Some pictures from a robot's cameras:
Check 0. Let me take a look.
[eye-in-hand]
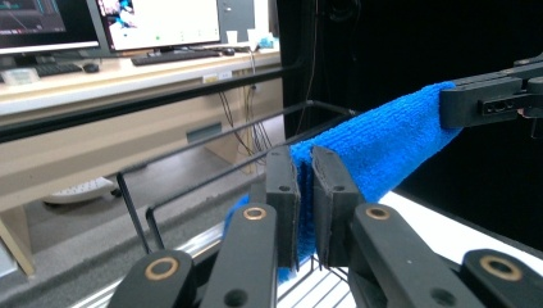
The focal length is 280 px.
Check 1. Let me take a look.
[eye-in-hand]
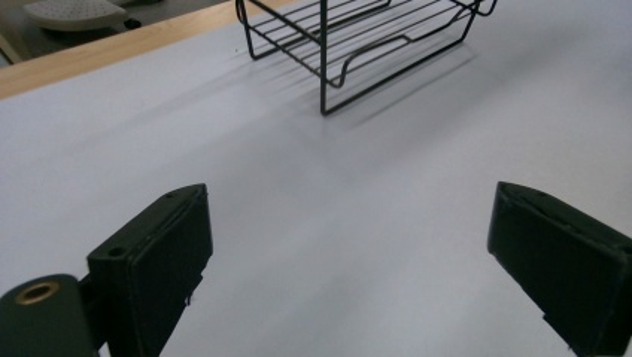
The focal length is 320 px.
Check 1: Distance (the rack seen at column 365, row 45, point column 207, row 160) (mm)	204
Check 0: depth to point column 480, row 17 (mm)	949
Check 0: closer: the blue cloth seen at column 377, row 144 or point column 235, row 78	blue cloth seen at column 377, row 144
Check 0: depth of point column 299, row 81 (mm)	1381
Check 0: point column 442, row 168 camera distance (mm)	1227
